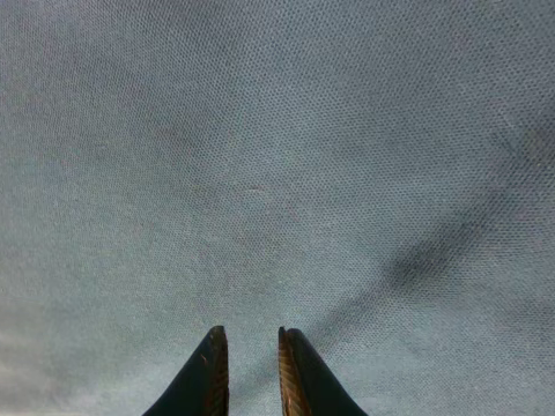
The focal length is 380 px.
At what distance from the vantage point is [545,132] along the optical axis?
0.343ft

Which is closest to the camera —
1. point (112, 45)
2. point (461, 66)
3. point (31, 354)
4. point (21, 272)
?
point (461, 66)

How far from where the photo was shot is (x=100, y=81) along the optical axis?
13.4 centimetres

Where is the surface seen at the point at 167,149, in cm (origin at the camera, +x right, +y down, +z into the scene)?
(-4.1, -2.2, 13.8)

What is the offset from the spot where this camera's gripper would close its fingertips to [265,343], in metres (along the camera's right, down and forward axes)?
(-0.001, 0.024, 0.068)

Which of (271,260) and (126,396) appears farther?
(126,396)

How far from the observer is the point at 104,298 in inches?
7.07

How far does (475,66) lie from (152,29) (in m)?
0.10

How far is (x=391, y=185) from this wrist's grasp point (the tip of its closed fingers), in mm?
64

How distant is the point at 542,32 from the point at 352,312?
4.10 inches

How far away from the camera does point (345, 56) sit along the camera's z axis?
0.361 feet

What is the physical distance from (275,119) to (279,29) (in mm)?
27

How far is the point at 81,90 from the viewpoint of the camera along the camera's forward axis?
5.40 inches

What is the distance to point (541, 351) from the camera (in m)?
0.13

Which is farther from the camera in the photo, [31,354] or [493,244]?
[31,354]

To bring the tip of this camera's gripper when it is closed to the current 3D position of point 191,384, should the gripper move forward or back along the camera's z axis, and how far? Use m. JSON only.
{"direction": "back", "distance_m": 0.032}

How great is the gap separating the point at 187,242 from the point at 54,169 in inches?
2.61

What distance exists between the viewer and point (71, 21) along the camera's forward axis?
128 mm

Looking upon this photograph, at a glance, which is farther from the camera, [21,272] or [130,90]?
[21,272]

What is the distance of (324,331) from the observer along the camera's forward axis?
15.1cm

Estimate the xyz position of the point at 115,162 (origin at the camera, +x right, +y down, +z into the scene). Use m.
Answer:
(-0.065, -0.018, 0.146)

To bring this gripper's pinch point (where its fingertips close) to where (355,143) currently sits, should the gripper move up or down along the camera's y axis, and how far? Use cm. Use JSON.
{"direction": "up", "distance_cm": 5.5}

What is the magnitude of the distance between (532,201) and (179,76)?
11.7cm

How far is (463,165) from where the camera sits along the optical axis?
113 mm

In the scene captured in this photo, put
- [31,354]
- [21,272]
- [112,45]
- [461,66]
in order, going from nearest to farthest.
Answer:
[461,66], [112,45], [21,272], [31,354]

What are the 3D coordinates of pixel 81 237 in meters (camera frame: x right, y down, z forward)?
(-0.090, 0.014, 0.167)

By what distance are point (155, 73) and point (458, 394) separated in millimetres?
164
